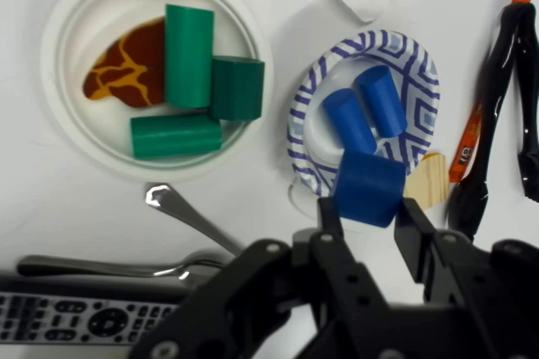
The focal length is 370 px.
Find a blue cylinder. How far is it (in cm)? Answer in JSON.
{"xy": [374, 80], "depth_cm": 30.3}
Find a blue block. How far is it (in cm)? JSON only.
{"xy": [367, 188], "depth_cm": 16.6}
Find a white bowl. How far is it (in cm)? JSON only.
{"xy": [87, 24], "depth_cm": 22.1}
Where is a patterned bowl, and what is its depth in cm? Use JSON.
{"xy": [383, 46], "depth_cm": 28.2}
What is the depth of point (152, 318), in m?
0.32
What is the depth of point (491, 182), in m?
0.46
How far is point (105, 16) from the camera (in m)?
0.23
